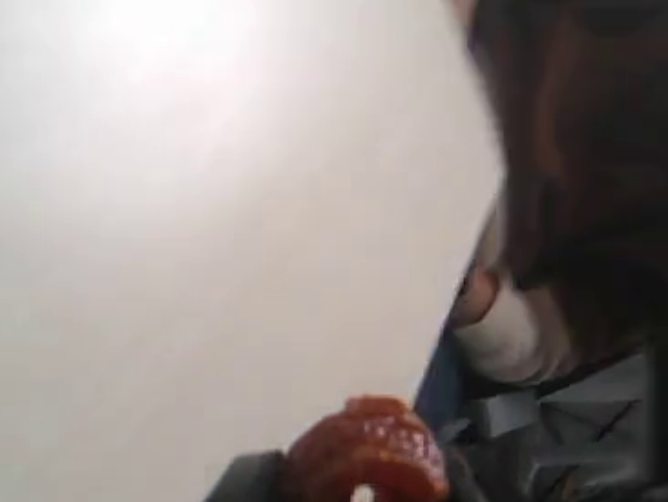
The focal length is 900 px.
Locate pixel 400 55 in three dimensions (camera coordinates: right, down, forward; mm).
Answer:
(52, -153, 710)

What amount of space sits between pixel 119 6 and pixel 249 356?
7.23 inches

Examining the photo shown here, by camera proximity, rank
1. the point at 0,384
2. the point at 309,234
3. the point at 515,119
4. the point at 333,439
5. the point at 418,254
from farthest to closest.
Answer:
the point at 515,119 > the point at 418,254 > the point at 309,234 > the point at 0,384 > the point at 333,439

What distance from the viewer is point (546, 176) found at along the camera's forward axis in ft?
3.886

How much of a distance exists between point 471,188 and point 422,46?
13.3 centimetres

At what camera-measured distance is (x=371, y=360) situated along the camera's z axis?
1.920 ft

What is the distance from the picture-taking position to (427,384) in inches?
43.72

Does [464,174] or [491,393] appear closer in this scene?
[464,174]

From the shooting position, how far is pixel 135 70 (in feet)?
1.405

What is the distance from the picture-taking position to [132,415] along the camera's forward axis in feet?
1.282

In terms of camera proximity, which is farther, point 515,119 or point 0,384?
point 515,119

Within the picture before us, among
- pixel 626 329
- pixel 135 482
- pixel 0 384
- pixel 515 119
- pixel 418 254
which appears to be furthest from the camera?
pixel 626 329

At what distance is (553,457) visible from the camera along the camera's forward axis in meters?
2.821

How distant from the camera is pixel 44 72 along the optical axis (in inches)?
14.93

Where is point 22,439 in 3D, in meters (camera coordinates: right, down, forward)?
(-0.117, 0.071, 0.340)

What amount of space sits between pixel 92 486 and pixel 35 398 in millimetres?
45

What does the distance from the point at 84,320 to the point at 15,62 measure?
10.7 centimetres

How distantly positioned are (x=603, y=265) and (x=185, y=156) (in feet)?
2.959

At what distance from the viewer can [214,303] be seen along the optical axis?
45.3cm

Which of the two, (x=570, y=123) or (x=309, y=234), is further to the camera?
(x=570, y=123)

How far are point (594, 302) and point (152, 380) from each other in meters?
0.953

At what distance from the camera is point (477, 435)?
125.1 centimetres

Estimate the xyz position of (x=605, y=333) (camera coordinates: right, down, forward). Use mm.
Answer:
(384, 117, 1268)
